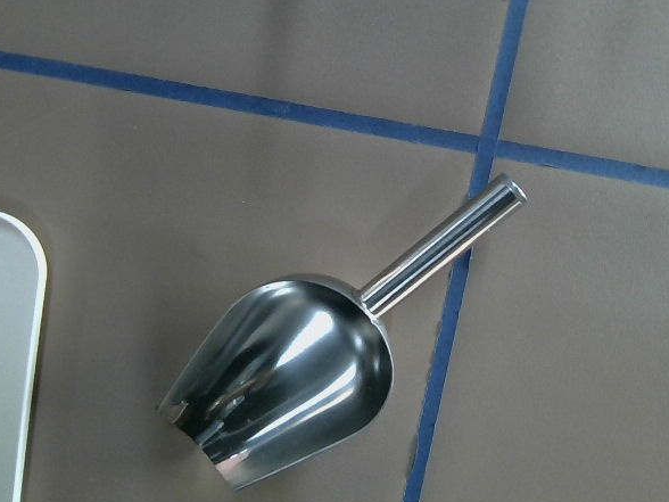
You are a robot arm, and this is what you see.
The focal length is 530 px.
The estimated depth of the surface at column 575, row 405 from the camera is 12.5 in.
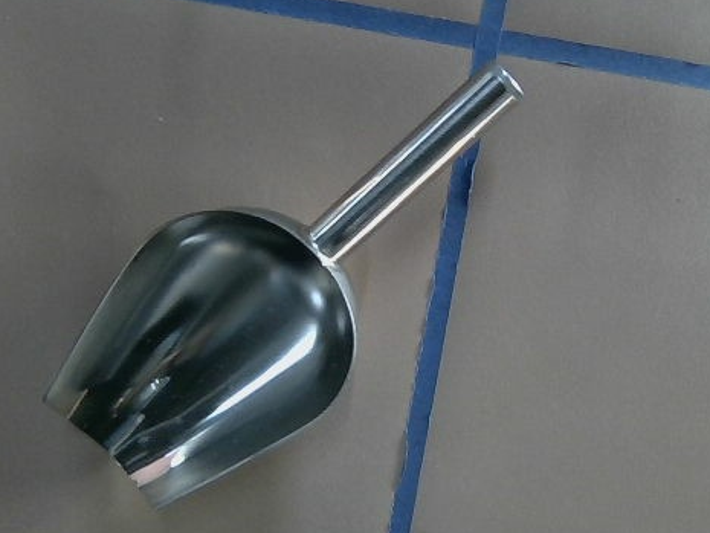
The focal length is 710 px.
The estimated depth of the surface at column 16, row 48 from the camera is 12.2 in.
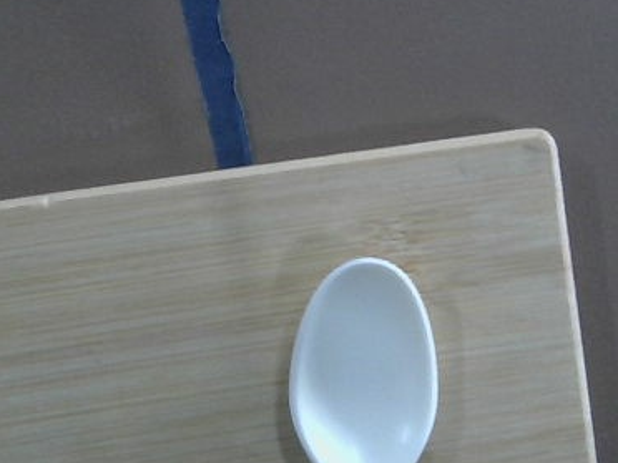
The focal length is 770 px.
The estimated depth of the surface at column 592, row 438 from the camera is 7.3 in.
